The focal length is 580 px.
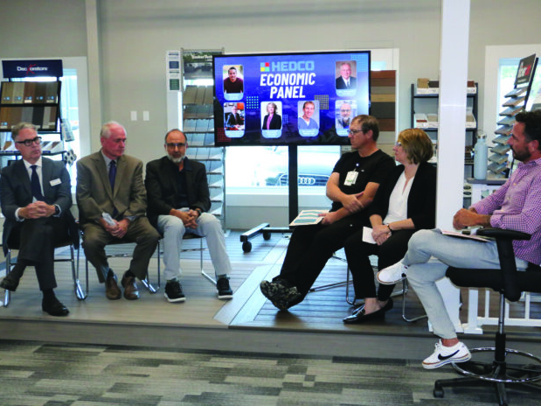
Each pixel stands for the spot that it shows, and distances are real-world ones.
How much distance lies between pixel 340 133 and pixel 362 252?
7.43 ft

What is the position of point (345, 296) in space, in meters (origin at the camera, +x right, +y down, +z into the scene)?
(0.51, 0.64, 3.94)

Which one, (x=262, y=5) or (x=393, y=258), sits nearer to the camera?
(x=393, y=258)

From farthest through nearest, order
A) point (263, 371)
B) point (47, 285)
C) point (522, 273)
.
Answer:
point (47, 285) > point (263, 371) > point (522, 273)

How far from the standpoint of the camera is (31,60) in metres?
6.99

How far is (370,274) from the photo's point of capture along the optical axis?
3.43 metres

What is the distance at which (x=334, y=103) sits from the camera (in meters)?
5.46

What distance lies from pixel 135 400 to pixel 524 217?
195cm

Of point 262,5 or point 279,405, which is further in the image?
point 262,5

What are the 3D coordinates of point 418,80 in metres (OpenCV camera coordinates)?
(1.65, -1.37, 6.44)

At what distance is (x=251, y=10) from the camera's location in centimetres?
693

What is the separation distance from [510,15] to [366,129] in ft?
12.0

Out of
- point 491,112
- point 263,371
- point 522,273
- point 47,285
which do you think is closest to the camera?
point 522,273

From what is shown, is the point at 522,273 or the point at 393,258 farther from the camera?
the point at 393,258

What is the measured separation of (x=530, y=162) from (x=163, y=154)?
207 inches

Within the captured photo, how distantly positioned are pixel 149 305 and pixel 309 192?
144 inches

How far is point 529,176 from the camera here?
8.62ft

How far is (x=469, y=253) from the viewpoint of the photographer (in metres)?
2.59

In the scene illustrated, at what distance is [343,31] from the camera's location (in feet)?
22.2

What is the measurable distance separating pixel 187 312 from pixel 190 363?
1.61ft

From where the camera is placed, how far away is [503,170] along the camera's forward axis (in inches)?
220

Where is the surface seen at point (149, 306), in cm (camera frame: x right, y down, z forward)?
(-78, 67, 375)

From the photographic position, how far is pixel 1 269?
15.6 ft
